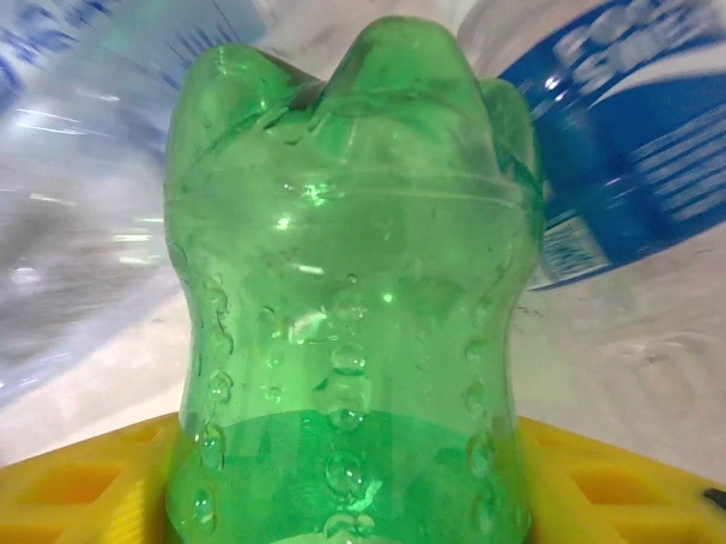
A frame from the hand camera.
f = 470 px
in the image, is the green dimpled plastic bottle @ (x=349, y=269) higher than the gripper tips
Yes.

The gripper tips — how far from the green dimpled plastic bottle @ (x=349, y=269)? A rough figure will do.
4 cm, roughly.

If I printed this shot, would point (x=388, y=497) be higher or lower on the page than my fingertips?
Point (x=388, y=497) is lower in the shot.

